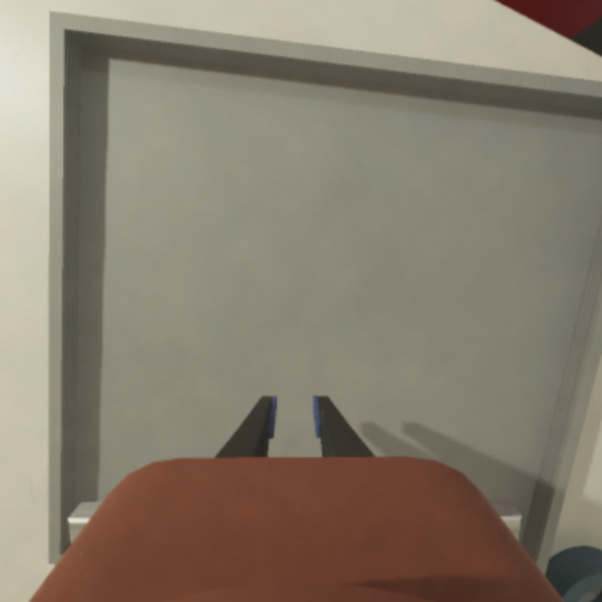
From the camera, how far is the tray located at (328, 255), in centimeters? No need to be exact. 20 centimeters
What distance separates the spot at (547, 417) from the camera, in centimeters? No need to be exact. 21 centimeters
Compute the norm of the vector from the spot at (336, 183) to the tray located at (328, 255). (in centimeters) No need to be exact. 3 centimeters
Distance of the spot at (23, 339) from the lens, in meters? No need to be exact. 0.20 meters
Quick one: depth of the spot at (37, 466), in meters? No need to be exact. 0.21 meters
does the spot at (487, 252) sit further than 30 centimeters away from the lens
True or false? false
